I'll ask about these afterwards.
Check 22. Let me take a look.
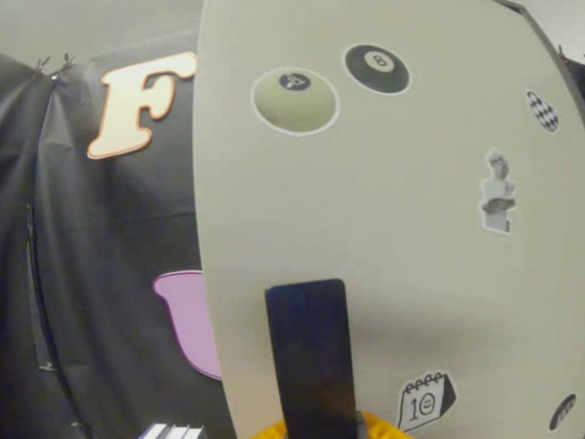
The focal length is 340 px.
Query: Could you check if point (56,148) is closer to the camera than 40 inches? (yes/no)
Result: yes
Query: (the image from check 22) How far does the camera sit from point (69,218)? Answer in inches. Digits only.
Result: 27.2
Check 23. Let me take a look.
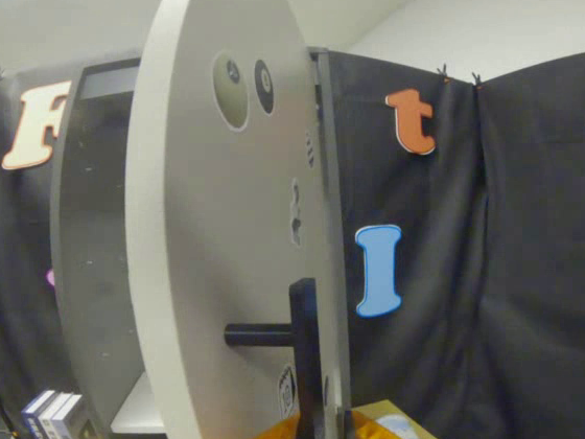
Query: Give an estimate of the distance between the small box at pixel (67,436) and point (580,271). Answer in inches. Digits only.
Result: 56.8
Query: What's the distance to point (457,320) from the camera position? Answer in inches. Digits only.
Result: 42.0
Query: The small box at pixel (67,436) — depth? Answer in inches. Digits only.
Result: 18.1
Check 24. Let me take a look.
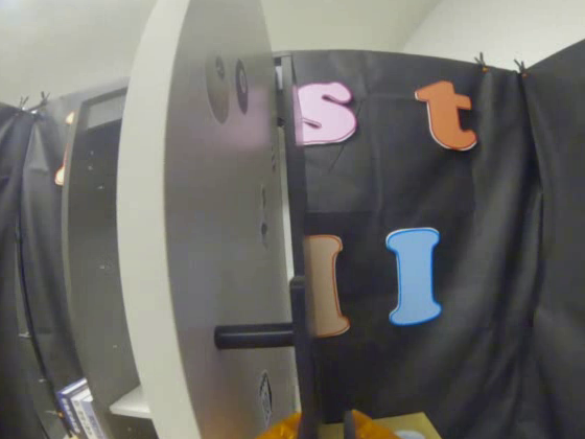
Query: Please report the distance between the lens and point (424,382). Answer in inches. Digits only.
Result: 34.6
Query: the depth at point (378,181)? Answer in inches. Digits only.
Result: 36.8
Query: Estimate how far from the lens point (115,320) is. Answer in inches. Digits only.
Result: 22.1
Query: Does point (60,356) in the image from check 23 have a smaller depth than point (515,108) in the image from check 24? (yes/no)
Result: yes
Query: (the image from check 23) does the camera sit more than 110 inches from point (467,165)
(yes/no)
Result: no
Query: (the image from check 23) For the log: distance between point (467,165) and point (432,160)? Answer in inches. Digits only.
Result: 6.4
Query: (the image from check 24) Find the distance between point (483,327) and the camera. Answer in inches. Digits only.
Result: 34.9
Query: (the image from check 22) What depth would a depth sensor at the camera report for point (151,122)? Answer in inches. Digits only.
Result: 28.3
